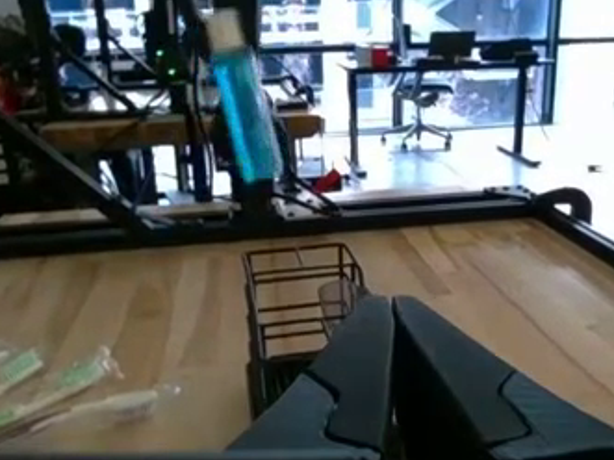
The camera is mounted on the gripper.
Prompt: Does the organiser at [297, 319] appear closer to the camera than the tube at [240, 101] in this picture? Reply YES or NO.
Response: NO.

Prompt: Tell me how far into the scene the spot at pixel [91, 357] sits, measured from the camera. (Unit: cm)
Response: I'd estimate 49.4 centimetres.

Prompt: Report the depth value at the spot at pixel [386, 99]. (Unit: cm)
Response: Close to 427.3 centimetres.

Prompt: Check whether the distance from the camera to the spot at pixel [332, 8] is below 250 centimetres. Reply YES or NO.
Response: NO.

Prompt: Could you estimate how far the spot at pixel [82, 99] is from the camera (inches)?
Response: Depth: 75.8 inches.

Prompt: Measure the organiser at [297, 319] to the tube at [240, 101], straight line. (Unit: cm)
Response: Close to 28.3 centimetres.

